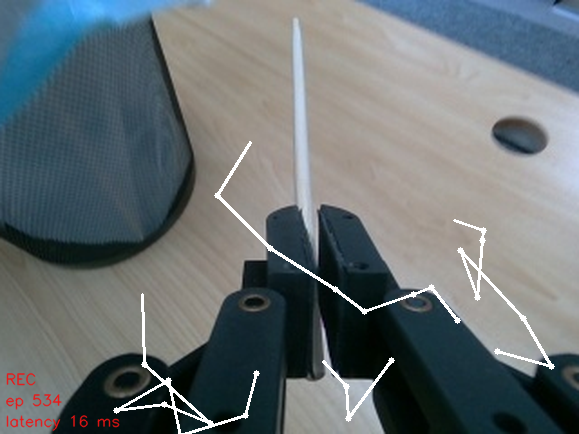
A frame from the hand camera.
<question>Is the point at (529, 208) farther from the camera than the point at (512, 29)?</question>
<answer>No</answer>
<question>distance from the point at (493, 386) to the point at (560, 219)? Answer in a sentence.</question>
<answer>The segment joining the point at (493, 386) and the point at (560, 219) has a length of 35.0 cm.</answer>
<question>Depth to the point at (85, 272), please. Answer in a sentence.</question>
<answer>The point at (85, 272) lies at roughly 34.3 cm from the camera.</answer>
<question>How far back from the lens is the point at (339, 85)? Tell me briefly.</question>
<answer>The depth of the point at (339, 85) is 44.2 cm.</answer>
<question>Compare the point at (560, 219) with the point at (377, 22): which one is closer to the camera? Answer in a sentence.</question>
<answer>In this photo, of the point at (560, 219) and the point at (377, 22), the one closer to the camera is the point at (560, 219).</answer>
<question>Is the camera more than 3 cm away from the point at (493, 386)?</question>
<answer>Yes</answer>
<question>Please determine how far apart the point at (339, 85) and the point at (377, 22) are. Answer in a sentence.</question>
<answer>The direct distance between the point at (339, 85) and the point at (377, 22) works out to 12.3 cm.</answer>
